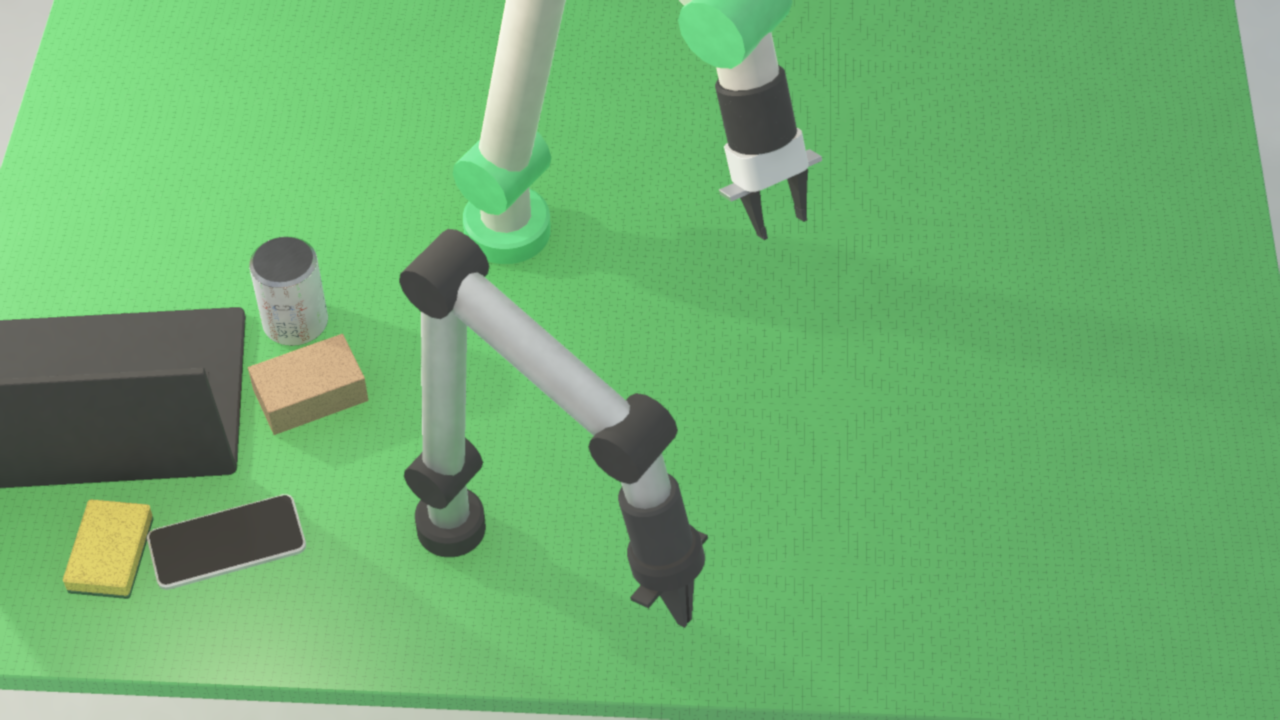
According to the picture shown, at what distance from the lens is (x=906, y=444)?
93.84 inches

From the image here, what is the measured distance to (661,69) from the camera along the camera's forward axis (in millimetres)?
2741

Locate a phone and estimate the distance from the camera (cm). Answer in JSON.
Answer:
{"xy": [226, 541], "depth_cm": 230.1}

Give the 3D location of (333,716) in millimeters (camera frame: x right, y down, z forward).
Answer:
(-445, 518, 3191)

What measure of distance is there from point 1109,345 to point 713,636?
58.8 cm

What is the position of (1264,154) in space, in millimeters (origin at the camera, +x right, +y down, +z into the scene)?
(1099, -362, 3867)

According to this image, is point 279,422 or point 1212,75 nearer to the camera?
point 279,422

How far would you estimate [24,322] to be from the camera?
2.480 metres

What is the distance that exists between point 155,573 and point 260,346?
0.315m

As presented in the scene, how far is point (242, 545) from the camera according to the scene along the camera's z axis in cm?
229.8

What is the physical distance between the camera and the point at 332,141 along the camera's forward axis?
8.752ft

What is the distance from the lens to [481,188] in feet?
8.072

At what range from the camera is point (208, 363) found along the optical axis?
2.443 m

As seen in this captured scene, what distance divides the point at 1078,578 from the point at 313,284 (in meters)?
0.880

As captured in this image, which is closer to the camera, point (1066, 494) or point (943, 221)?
point (1066, 494)

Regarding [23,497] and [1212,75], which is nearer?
[23,497]

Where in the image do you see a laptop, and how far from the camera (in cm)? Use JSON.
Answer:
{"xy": [120, 406], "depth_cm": 222.2}

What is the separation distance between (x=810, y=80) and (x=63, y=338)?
37.53 inches

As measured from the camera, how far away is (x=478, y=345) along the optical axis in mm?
2471
